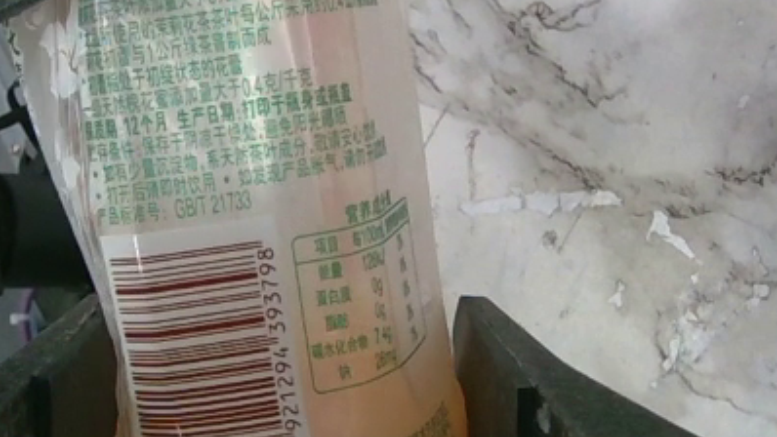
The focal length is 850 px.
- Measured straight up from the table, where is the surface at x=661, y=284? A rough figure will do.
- 0 in
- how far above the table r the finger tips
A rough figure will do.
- 6 in
